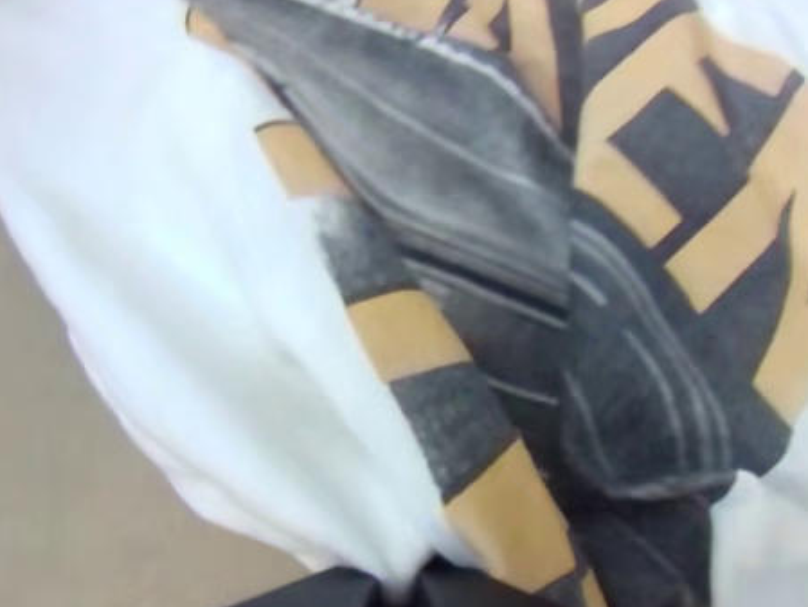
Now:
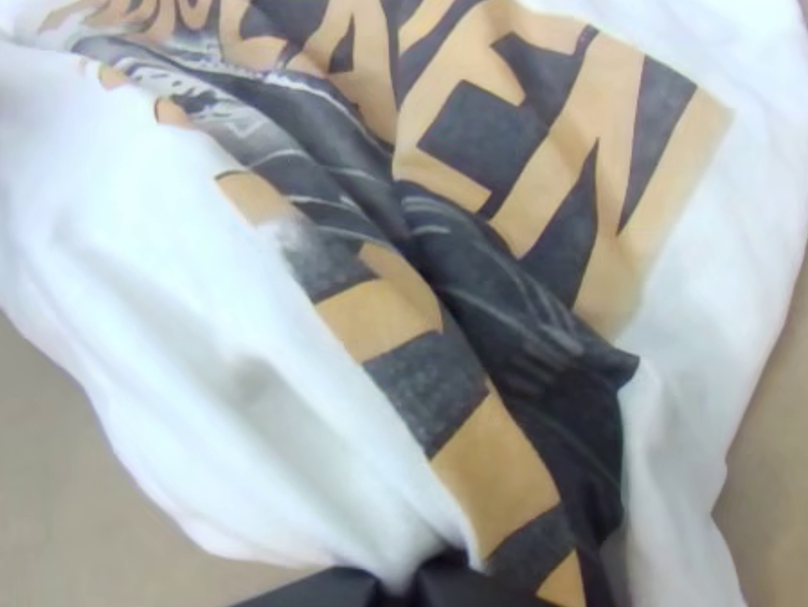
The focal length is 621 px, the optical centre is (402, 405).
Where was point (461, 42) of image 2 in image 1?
[664, 47]
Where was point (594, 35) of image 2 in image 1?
[801, 82]
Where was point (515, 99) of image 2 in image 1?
[721, 127]
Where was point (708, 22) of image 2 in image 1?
out of view
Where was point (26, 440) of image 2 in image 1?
[32, 425]
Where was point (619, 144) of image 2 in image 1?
out of view
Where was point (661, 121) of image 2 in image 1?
out of view
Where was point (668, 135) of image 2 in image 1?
out of view
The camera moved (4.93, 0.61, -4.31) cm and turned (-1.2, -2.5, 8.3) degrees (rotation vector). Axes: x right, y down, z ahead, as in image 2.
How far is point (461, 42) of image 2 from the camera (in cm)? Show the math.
Same point in image 1: (664, 47)
Lens distortion: too large to triangulate
Depth by eye ≈ 18.8 cm
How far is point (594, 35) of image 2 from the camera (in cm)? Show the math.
Same point in image 1: (801, 82)
Lens distortion: too large to triangulate
Depth by eye ≈ 18.5 cm
